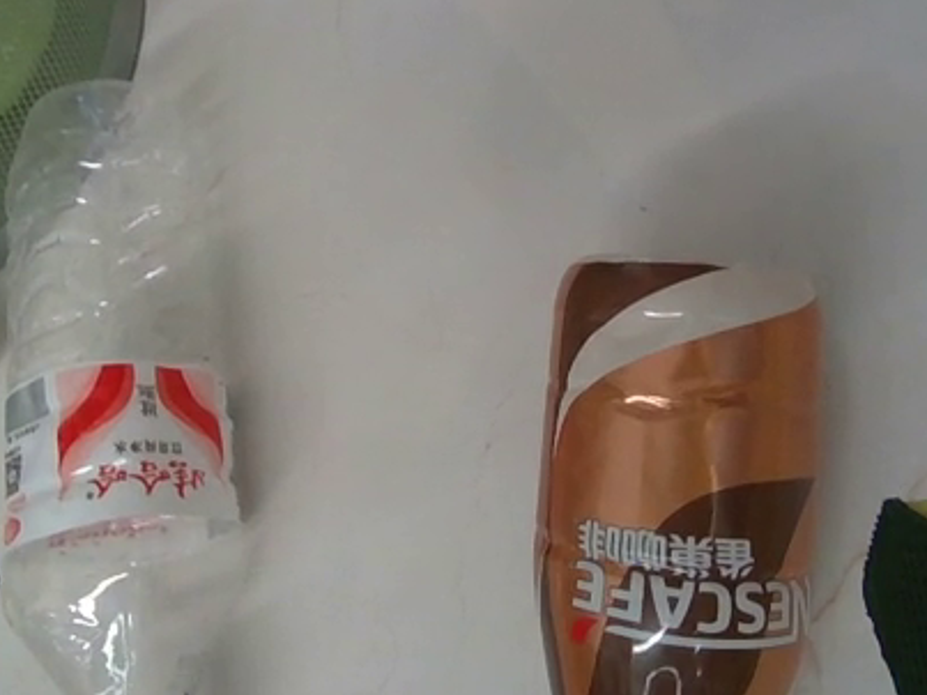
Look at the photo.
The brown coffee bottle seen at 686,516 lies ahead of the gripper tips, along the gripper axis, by 6.1 cm.
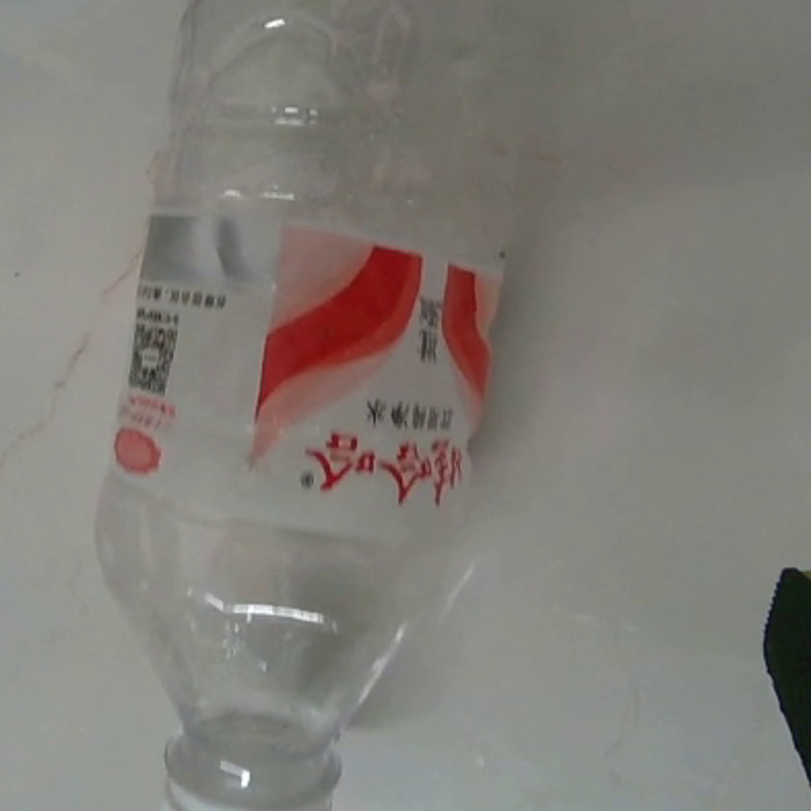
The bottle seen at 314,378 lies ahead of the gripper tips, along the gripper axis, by 3.6 cm.
